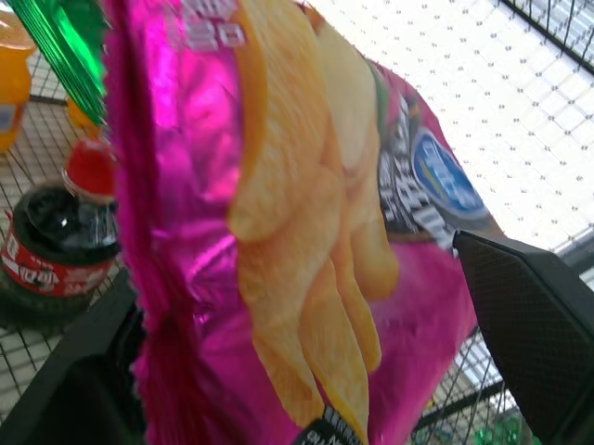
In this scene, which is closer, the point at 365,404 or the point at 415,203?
the point at 365,404

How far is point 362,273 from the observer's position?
0.315 feet

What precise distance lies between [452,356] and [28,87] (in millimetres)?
363

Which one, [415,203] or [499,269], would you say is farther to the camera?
[415,203]

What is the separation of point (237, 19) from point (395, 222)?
7.2cm

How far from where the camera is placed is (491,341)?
0.084 meters

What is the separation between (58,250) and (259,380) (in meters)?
0.191

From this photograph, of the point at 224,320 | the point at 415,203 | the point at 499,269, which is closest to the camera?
the point at 224,320

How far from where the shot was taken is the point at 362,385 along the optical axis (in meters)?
0.079

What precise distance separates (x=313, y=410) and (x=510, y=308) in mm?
47

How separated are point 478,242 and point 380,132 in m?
0.043

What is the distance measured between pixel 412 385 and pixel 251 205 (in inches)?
2.58

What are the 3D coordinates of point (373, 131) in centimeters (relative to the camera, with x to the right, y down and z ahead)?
(2.4, -2.7, 10.7)

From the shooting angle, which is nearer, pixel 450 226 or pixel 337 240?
pixel 337 240

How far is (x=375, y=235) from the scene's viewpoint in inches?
4.02

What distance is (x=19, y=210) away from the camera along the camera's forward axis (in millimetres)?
204

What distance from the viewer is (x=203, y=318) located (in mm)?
61

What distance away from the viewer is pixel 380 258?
0.102 m

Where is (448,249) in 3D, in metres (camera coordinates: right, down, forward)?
(0.051, 0.009, 0.118)

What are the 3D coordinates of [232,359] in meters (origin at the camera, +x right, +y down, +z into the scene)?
(-0.010, 0.023, 0.061)

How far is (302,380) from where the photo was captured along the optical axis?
6.7 centimetres

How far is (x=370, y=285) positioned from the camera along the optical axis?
0.318ft

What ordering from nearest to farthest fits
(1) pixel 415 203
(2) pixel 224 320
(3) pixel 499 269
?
1. (2) pixel 224 320
2. (3) pixel 499 269
3. (1) pixel 415 203
